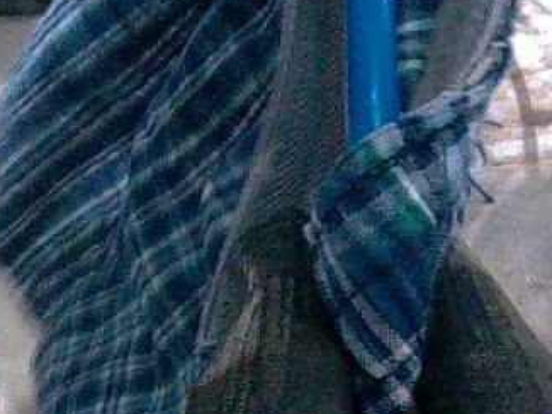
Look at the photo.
<question>In this image, which is closer: point 535,85 or point 118,328?</question>
<answer>Point 118,328</answer>
<question>Camera distance of point 262,11?</question>
<answer>Approximately 134 millimeters</answer>
<question>How much depth separates point 177,39 from point 512,145?</question>
<answer>Approximately 807 millimeters</answer>
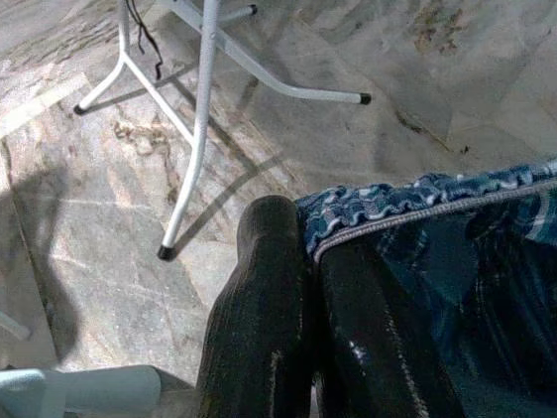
<question>In this image, which is closer: point 168,98 or point 51,364?</question>
<answer>Point 51,364</answer>
<question>Camera distance of point 194,156?</question>
<answer>Approximately 786 millimeters</answer>
<question>How much depth separates point 53,288 from point 68,64?</question>
<answer>Approximately 331 millimeters</answer>
